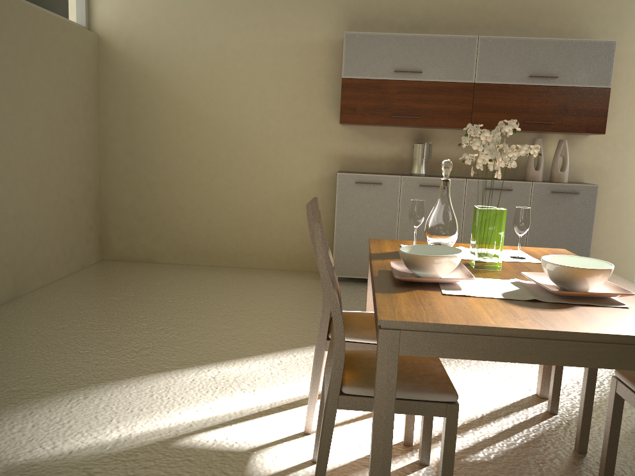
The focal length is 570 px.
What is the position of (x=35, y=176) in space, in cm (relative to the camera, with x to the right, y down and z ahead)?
(-223, -48, 450)

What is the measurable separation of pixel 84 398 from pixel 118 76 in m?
3.69

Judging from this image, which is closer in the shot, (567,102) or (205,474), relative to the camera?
(205,474)

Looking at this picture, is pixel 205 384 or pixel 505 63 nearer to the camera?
pixel 205 384

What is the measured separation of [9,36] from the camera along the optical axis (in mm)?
4072

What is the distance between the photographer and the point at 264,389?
294 centimetres

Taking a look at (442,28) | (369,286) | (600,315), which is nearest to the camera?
(600,315)

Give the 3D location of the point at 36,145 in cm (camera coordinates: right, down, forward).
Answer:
(-222, -73, 448)

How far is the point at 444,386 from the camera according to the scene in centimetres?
191

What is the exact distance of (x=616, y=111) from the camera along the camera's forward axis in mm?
5215

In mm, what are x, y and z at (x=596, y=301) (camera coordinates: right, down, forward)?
(918, 209, 1861)

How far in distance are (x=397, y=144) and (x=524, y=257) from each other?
298cm

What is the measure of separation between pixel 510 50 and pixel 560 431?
3.41 m

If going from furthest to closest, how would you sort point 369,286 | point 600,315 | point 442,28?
point 442,28, point 369,286, point 600,315

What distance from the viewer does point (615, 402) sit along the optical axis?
7.04ft

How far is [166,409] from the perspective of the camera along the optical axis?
2.68 m

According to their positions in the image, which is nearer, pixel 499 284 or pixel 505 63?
pixel 499 284

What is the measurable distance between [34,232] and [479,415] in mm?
3635

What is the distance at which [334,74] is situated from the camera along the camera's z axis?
5343 mm

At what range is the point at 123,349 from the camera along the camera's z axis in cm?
341

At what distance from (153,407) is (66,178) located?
301 cm

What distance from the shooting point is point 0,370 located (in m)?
3.03

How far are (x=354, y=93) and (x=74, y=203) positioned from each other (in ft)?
8.90
